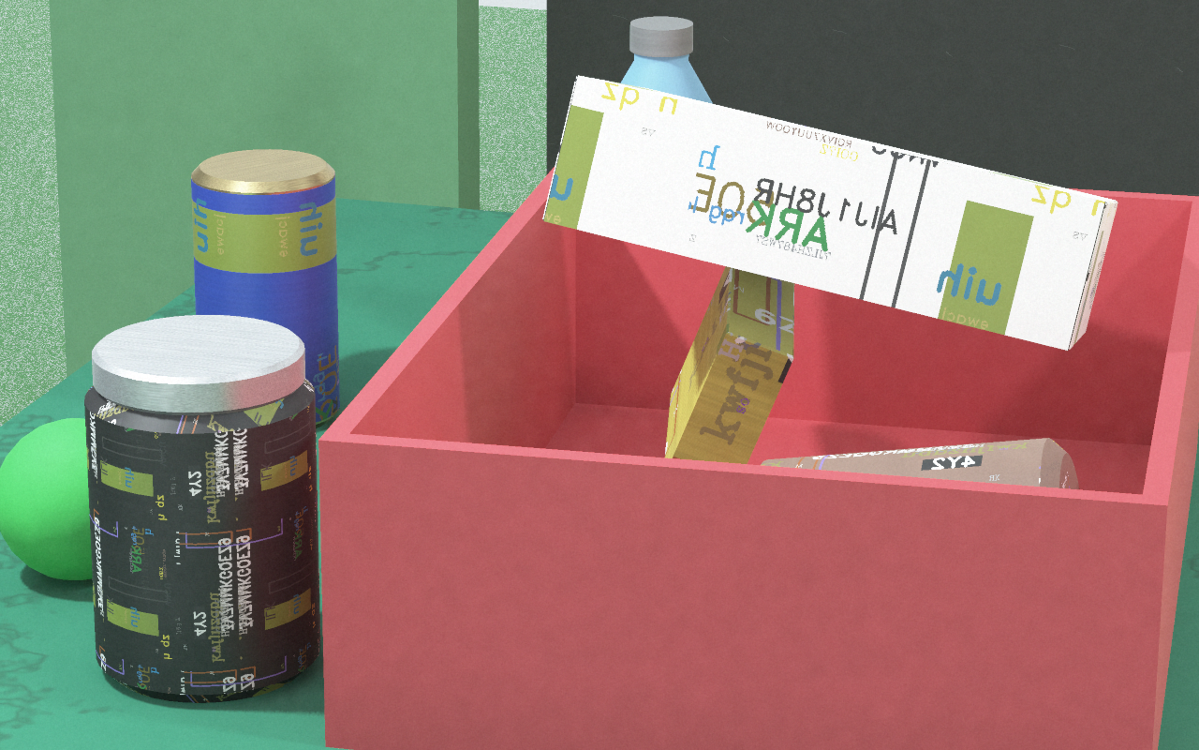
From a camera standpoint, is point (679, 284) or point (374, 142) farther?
point (374, 142)

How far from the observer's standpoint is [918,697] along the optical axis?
3.924 feet

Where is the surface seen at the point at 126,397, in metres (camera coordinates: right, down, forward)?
(-0.175, 0.008, 1.254)

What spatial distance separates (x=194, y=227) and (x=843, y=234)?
37.2cm

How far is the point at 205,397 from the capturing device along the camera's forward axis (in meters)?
1.247

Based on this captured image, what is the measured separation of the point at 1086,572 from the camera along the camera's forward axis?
116.9 cm

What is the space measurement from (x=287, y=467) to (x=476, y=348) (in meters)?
0.156

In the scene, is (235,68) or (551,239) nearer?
(551,239)

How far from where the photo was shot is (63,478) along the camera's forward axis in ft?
4.487

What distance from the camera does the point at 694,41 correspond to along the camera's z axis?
351.4 centimetres

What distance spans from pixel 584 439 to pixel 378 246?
0.343 metres

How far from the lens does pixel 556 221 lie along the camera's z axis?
133.6 cm

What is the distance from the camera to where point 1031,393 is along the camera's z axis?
5.128ft

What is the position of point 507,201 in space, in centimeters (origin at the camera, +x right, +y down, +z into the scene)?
(-13.4, -25.3, 493.7)

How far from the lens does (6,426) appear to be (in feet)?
5.202

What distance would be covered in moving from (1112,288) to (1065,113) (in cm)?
191.8

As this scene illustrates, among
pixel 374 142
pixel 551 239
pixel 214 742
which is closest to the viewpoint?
pixel 214 742

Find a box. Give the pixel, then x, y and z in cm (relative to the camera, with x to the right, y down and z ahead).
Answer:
(830,212), at (9.0, -6.3, 131.7)
